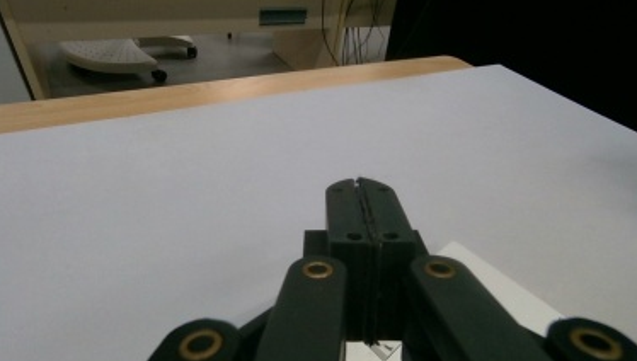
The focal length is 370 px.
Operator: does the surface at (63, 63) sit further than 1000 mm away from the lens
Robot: yes
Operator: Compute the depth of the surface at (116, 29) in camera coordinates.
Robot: 126.1 cm
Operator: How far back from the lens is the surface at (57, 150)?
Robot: 31.3 cm
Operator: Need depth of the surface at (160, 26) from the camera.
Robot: 133.0 cm
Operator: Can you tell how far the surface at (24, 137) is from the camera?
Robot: 32.0 cm
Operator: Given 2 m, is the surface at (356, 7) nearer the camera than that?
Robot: yes
